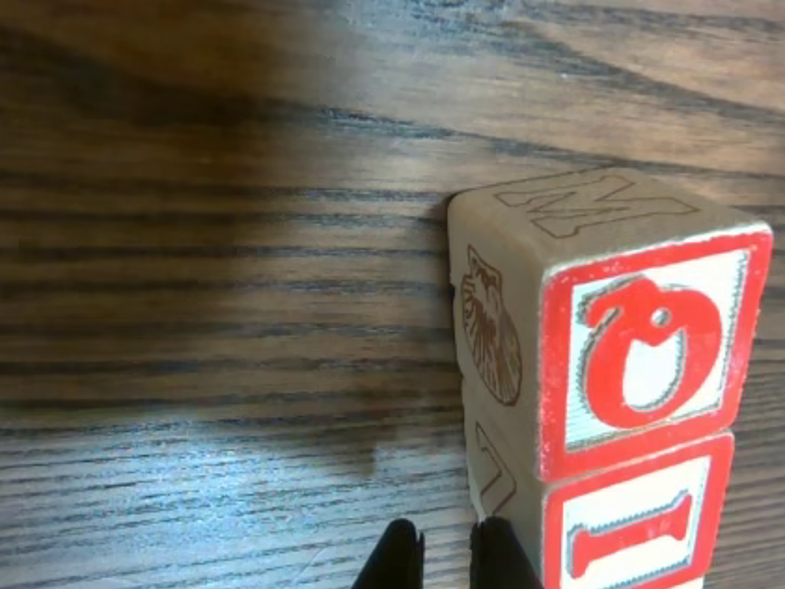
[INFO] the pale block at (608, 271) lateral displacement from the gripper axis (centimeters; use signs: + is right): 2
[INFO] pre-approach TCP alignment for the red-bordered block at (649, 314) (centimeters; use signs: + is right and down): 2, -4
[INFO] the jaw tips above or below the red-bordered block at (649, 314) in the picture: below
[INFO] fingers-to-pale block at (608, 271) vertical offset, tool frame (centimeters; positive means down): -5
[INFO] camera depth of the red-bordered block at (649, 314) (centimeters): 7
